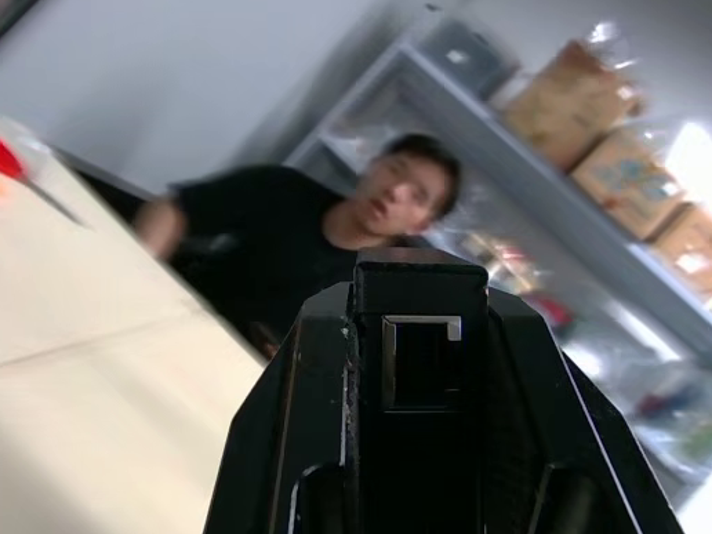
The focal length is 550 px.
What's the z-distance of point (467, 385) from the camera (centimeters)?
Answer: Approx. 7.9 cm.
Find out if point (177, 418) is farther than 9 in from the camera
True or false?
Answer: True.
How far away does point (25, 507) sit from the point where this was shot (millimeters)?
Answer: Approx. 261 mm.
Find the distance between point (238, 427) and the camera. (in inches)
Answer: Approx. 2.5 in.
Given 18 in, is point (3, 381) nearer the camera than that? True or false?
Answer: True.
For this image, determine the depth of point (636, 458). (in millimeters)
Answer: Approx. 61 mm.
